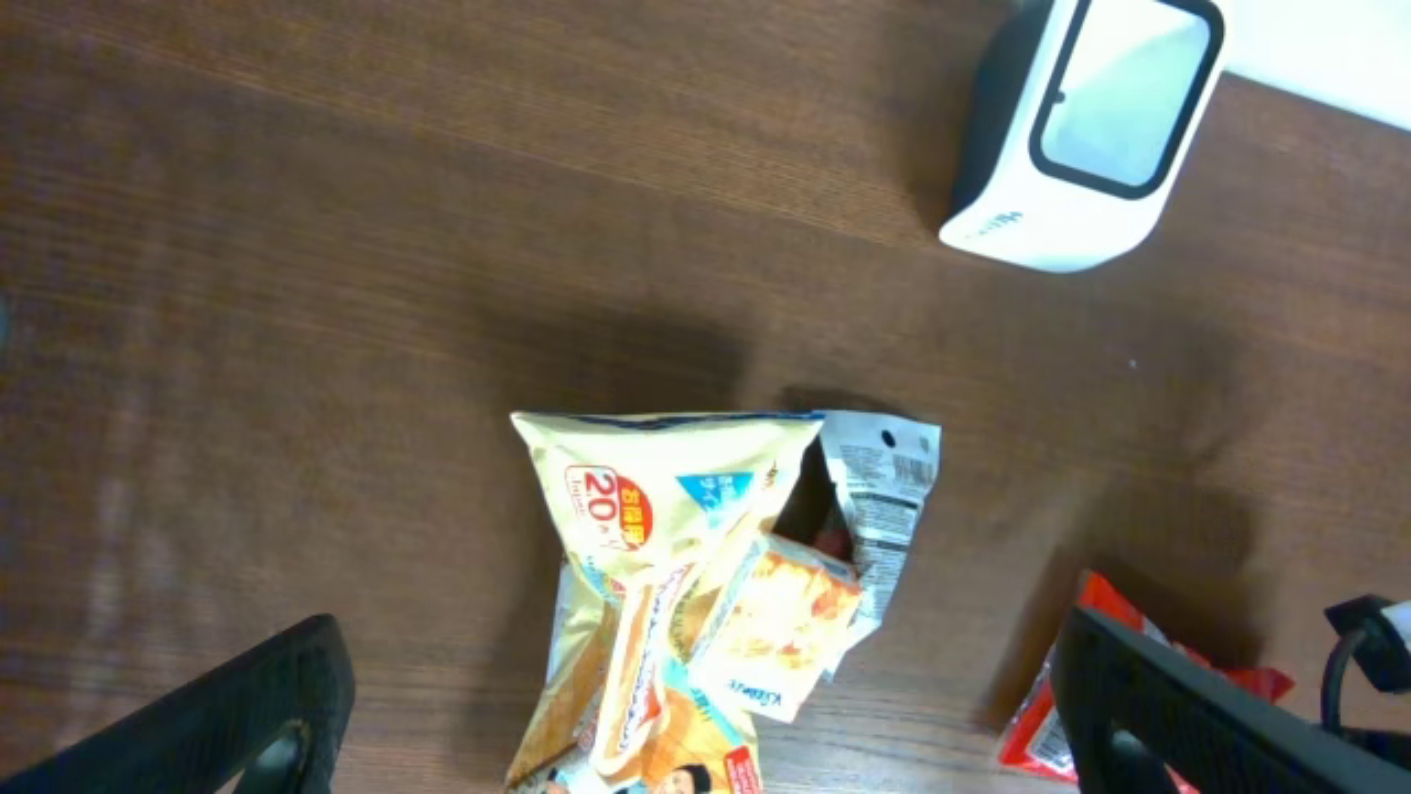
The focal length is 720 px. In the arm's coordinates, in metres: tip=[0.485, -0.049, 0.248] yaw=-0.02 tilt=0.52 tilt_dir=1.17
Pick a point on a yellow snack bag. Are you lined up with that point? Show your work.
Yellow snack bag: at (669, 484)
Where the gripper would land: (605, 497)
Gap right in the image ~ 0.025 m
Gap up in the image ~ 0.004 m
Image right, in the arm's axes = (cos(yaw), sin(yaw)) = (cos(-0.02), sin(-0.02)) = (1.000, -0.020)
Image up, in the arm's axes = (-sin(yaw), cos(yaw)) = (0.020, 1.000)
Move = gap right * image right + gap up * image up = 0.025 * (1.000, -0.020) + 0.004 * (0.020, 1.000) = (0.025, 0.004) m
Goal = tip + move = (0.485, -0.049) + (0.025, 0.004) = (0.510, -0.045) m
Length of the move = sqrt(0.025**2 + 0.004**2) = 0.025 m
Lined up (within 0.02 m)? 0.025 >= 0.02, so no
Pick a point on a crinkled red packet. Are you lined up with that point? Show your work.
Crinkled red packet: at (1037, 742)
Where the gripper would land: (605, 497)
Gap right in the image ~ 0.235 m
Gap up in the image ~ -0.140 m
Image right, in the arm's axes = (cos(yaw), sin(yaw)) = (cos(-0.02), sin(-0.02)) = (1.000, -0.020)
Image up, in the arm's axes = (-sin(yaw), cos(yaw)) = (0.020, 1.000)
Move = gap right * image right + gap up * image up = 0.235 * (1.000, -0.020) + (-0.140) * (0.020, 1.000) = (0.232, -0.145) m
Goal = tip + move = (0.485, -0.049) + (0.232, -0.145) = (0.717, -0.194) m
Length of the move = sqrt(0.232**2 + (-0.145)**2) = 0.274 m
Lined up (within 0.02 m)? 0.274 >= 0.02, so no
